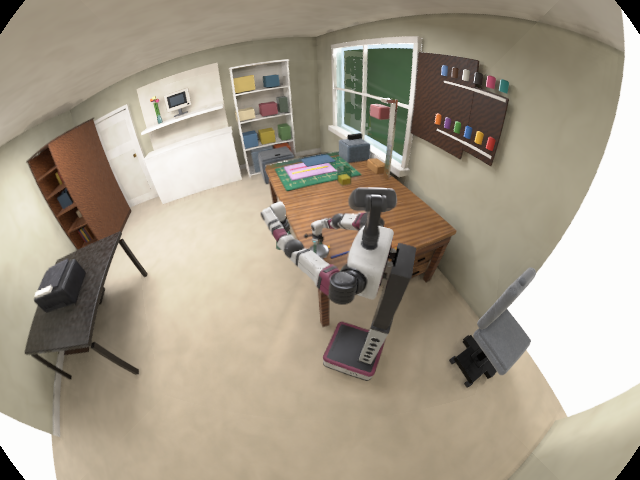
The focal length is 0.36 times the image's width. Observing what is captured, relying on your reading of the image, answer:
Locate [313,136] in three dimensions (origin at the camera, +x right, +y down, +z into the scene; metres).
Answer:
(-0.146, -2.324, 4.791)

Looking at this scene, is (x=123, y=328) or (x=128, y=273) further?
(x=128, y=273)

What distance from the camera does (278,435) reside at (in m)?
1.316

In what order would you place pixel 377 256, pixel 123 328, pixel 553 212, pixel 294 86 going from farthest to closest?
pixel 294 86, pixel 123 328, pixel 553 212, pixel 377 256

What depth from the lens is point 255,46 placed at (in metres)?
3.065

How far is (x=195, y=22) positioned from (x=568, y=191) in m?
3.286

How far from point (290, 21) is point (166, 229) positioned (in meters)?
3.609

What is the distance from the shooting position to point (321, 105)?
166.44 inches

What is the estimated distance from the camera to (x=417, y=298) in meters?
2.219

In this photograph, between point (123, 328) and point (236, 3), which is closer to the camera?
point (236, 3)

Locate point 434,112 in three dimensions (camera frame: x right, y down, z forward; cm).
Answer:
(107.6, -119.9, 173.7)

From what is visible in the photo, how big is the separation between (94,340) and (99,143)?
3453mm

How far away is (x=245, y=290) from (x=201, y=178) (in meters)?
2.713

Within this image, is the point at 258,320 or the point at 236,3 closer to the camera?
the point at 236,3

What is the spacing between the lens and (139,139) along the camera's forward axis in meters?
3.250

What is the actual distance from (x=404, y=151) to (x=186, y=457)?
375.9 centimetres

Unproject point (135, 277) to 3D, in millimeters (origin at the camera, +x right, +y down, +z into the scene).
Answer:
(-2618, 532, 2486)

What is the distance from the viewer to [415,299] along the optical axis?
221.2 centimetres

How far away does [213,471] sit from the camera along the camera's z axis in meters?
1.006

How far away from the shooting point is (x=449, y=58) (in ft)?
4.217

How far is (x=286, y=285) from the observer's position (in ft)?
7.942

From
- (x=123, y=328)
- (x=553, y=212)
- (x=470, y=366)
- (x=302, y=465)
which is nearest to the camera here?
(x=553, y=212)

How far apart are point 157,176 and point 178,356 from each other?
10.911 feet
